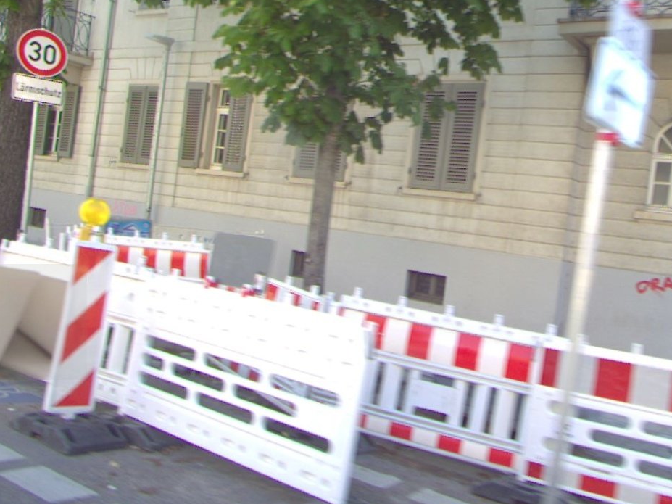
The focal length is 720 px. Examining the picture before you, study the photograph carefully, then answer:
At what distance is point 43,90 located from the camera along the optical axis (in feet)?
33.7

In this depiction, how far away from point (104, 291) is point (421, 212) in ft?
23.3

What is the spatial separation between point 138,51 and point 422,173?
8415 mm

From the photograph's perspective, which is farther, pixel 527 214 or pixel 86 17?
pixel 86 17

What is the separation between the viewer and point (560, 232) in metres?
9.96

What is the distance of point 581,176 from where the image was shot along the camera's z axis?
32.9ft

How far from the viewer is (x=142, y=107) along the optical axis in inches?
659

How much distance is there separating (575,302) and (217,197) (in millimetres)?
7589

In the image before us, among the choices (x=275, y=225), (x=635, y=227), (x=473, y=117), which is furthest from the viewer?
(x=275, y=225)

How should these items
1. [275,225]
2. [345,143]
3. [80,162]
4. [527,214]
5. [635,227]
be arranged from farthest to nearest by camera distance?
[80,162], [275,225], [527,214], [635,227], [345,143]

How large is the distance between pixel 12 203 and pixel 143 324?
6.97m

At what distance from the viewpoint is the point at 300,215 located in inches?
521

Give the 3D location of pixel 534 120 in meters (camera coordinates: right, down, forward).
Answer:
(2.95, -1.89, 10.27)

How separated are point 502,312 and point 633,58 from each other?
773 cm

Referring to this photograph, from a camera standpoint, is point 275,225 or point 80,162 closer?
point 275,225

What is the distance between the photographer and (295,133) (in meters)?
7.51

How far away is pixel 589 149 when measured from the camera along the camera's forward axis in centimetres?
997

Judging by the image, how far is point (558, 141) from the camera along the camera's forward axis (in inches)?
394

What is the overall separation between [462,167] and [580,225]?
2080mm

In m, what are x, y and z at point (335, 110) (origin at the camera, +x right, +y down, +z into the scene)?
(0.01, -1.36, 7.22)

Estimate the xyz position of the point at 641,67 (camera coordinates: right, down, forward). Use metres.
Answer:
(1.37, -0.80, 3.03)

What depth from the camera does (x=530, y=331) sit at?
10.2 m

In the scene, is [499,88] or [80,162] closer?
[499,88]
